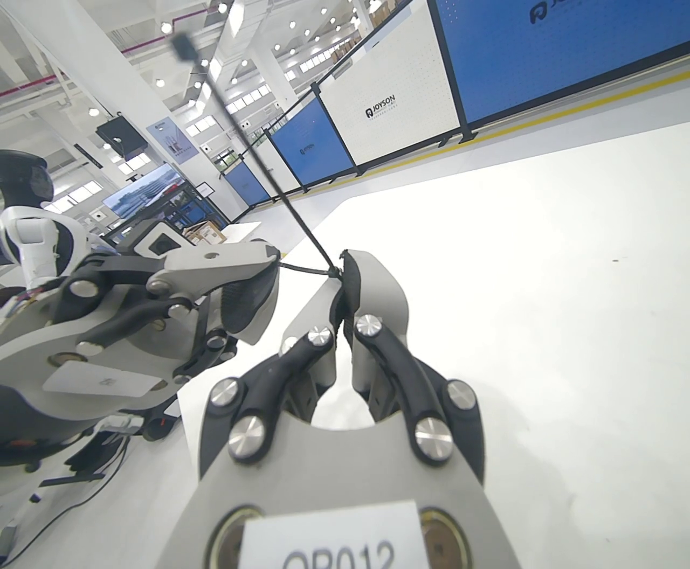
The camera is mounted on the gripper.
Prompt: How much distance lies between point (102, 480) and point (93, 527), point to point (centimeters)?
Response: Around 30.5 centimeters, point to point.

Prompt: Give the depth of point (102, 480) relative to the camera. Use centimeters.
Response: The depth is 151.2 centimeters.

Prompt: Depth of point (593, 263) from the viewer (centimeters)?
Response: Depth: 20.7 centimeters.

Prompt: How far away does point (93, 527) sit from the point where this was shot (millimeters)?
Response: About 1274 millimeters from the camera.

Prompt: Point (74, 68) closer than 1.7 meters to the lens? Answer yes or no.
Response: No

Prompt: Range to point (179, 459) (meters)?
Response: It's 1.284 meters away.

